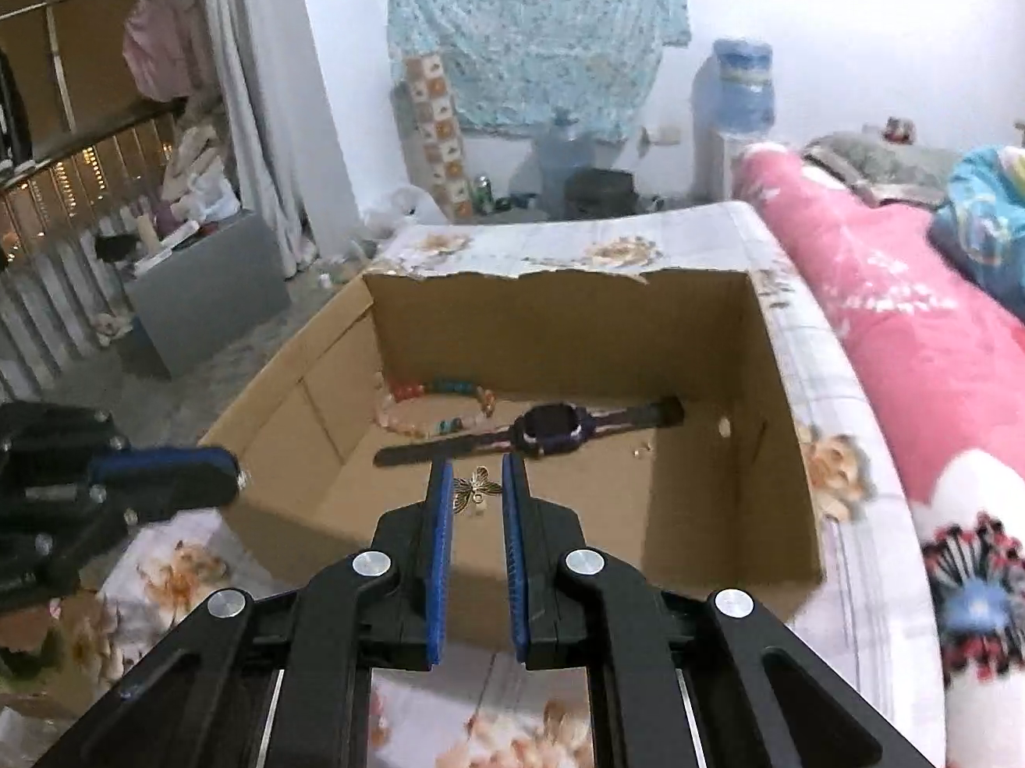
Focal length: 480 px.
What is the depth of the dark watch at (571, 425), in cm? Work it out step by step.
Physical size ≈ 22.5 cm
Edges: (374, 458), (682, 407)
Size in pixels = sqrt((682 - 374)^2 + (458 - 407)^2) = 312 px
Distance from the camera = focal length * physical size / size in pixels = 480 * 22.5 / 312 = 34.6 cm
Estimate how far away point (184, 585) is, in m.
0.261
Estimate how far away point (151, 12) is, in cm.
152.6
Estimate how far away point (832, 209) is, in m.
0.474
